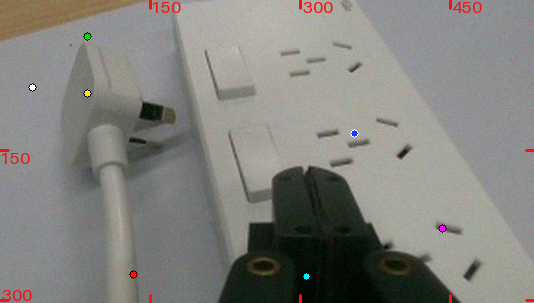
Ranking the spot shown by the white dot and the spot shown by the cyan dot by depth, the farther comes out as the spot shown by the white dot.
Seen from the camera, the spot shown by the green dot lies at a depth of 8.0 inches.
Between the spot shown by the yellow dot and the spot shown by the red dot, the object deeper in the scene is the spot shown by the yellow dot.
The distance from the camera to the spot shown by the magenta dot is 4.8 inches.
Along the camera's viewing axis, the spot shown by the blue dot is 5.5 inches out.
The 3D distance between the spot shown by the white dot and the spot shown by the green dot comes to 1.6 inches.
